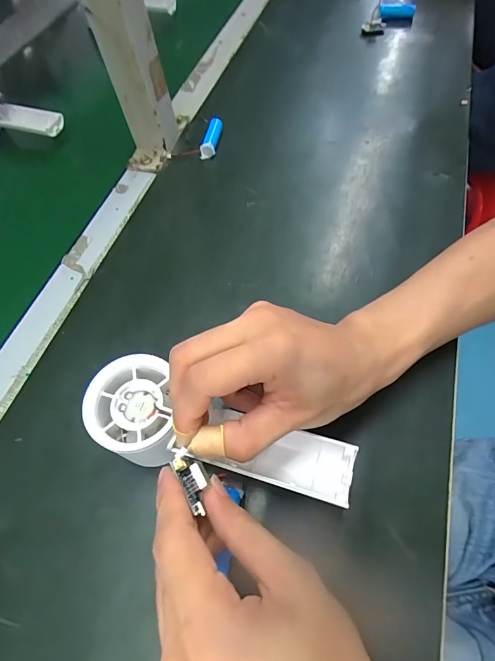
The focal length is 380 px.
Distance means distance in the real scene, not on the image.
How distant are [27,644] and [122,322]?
0.21 meters

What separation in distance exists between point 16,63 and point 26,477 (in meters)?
1.54

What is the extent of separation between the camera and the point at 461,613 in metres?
0.34

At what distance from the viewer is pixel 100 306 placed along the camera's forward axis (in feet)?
1.04

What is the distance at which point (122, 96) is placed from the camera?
0.37 meters

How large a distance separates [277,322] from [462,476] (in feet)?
0.99

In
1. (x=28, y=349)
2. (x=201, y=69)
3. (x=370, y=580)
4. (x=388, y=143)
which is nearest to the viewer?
(x=370, y=580)

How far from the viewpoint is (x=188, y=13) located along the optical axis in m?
1.06

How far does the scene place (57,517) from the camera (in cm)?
24.1

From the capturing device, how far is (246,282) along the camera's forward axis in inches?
12.58

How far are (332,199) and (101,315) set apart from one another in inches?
9.43

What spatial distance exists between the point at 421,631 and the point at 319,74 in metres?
0.58

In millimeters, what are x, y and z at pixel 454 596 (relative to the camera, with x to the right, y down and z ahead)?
(190, 243, 346)

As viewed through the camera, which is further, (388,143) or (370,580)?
(388,143)

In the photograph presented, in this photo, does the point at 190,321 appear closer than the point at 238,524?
No

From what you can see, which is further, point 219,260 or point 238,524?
point 219,260

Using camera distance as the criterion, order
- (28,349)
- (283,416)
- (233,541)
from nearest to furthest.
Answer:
(233,541), (283,416), (28,349)

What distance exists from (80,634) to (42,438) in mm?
120

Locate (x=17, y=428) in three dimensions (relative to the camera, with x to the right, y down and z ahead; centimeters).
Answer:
(-16.5, 7.0, 27.1)

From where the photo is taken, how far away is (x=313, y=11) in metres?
0.58

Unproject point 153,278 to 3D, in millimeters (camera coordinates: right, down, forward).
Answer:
(-83, -46, 332)

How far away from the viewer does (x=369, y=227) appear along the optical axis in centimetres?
34.3

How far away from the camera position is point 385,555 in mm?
223
